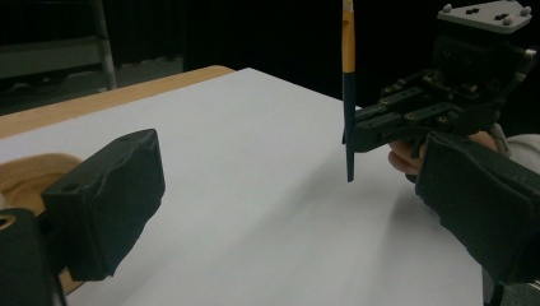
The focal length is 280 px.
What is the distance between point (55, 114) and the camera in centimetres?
41.5

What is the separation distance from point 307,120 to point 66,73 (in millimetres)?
2235

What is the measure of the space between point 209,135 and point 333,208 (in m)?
0.200

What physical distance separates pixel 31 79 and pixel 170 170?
6.875 ft

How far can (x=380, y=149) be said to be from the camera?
1.444 ft

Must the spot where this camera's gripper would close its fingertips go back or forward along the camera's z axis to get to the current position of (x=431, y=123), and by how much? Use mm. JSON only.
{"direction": "forward", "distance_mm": 104}

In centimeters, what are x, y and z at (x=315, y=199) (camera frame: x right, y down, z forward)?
(5.2, 5.3, 31.9)

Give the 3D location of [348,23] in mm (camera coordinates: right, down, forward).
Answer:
(44, -73, 156)

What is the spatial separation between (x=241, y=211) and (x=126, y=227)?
0.740ft

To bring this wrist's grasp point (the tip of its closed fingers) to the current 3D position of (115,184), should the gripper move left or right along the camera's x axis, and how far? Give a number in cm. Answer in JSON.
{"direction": "left", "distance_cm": 3.9}

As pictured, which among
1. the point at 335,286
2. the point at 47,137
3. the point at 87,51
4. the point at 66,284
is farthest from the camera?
the point at 87,51

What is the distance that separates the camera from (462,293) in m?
0.242

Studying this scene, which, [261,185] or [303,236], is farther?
[261,185]

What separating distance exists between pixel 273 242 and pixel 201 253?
6.5cm

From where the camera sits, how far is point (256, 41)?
1.225 metres

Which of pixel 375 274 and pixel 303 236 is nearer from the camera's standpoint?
pixel 375 274

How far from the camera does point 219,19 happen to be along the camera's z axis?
139.1 cm

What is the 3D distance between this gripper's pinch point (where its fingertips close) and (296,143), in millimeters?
310

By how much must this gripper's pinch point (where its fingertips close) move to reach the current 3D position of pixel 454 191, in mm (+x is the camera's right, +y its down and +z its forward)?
(46, 15, -31)

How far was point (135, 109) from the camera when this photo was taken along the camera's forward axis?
1.399ft

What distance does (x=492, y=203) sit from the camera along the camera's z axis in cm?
6.6

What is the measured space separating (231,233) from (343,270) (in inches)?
4.21

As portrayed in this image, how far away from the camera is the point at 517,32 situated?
0.686 feet

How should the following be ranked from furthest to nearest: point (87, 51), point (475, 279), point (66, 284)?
point (87, 51) → point (475, 279) → point (66, 284)

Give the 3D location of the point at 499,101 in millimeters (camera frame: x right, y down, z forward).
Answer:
(181, -41, 216)

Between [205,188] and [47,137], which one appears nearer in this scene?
[205,188]

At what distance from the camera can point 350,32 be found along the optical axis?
158 millimetres
